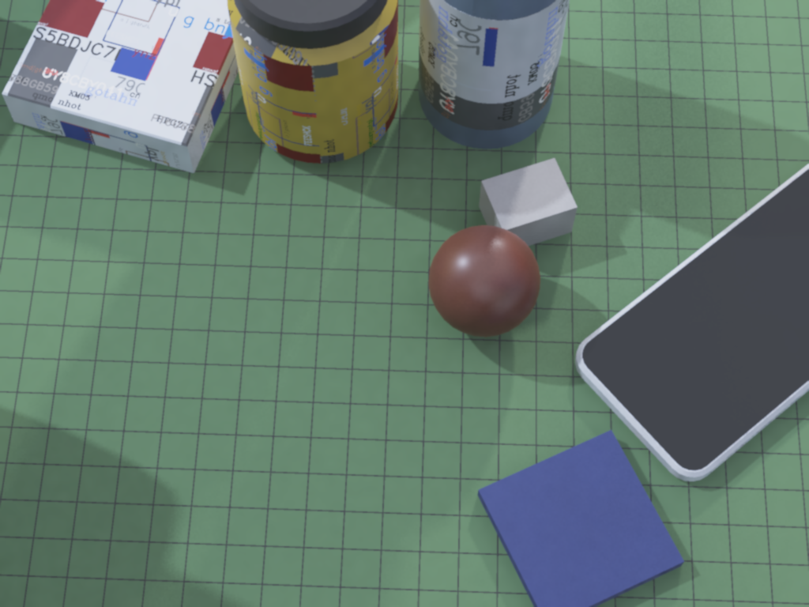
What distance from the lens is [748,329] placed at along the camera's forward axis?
581 millimetres

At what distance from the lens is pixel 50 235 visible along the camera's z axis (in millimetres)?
607

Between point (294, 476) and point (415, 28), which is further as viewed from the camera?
point (415, 28)

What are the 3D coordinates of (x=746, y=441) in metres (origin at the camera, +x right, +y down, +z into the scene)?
(0.129, 0.052, 0.565)

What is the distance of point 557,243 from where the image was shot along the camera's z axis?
23.86 inches

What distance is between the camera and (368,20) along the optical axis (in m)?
0.544

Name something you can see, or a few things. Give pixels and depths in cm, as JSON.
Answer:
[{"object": "tile", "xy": [580, 526], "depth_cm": 55.0}, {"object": "ball", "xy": [484, 280], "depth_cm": 55.4}]

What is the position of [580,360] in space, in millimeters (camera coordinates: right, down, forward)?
(68, 22, 576)

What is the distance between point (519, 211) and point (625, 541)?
0.134 m

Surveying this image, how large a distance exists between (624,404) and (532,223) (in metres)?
0.079

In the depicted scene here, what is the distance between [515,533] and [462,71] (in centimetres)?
17.7

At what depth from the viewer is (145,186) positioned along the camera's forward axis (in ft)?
2.023

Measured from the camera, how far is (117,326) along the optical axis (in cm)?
59.0

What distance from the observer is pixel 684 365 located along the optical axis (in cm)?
57.5

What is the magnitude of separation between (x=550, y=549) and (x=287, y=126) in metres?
0.193

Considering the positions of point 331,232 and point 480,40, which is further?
point 331,232

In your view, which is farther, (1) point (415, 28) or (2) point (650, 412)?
(1) point (415, 28)

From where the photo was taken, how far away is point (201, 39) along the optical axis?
619 mm
